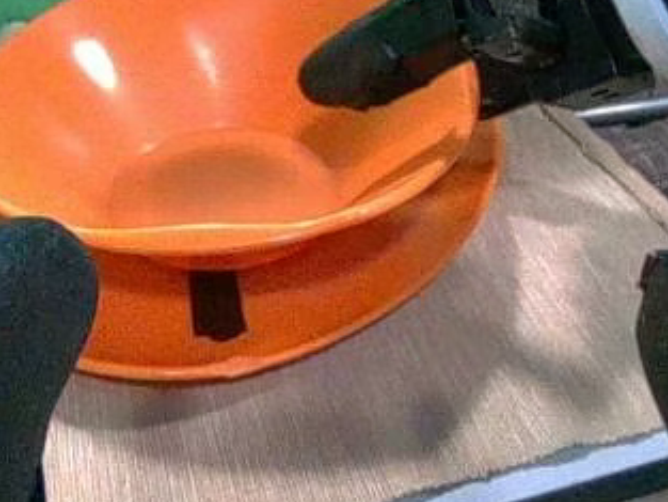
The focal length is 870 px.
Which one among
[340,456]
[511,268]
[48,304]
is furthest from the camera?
[511,268]

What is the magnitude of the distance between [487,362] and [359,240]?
0.06m

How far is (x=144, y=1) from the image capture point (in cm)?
36.4

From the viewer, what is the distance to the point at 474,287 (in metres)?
0.30

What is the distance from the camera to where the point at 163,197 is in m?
0.33

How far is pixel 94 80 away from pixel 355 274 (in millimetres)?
142

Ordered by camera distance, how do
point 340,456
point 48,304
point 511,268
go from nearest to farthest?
point 48,304 < point 340,456 < point 511,268

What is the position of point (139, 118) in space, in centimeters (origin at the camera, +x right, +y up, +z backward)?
(-8.1, 5.5, -35.7)

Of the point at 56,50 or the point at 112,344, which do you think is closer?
the point at 112,344

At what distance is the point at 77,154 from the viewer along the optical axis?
33.2cm

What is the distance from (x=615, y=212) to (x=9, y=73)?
0.773ft

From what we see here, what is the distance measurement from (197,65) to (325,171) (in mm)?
79

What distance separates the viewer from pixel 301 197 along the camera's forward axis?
33.1 centimetres

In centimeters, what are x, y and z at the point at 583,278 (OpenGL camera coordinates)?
(8.6, -0.9, -30.7)

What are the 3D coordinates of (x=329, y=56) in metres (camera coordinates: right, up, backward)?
(-0.002, 0.064, -0.282)

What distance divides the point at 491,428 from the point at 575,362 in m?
0.04

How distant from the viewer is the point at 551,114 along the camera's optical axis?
0.38m

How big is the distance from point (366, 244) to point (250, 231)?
2.67 inches

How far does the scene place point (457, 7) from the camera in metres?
0.24

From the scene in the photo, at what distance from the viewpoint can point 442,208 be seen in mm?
314

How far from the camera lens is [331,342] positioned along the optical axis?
0.27m

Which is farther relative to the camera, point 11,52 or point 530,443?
point 11,52
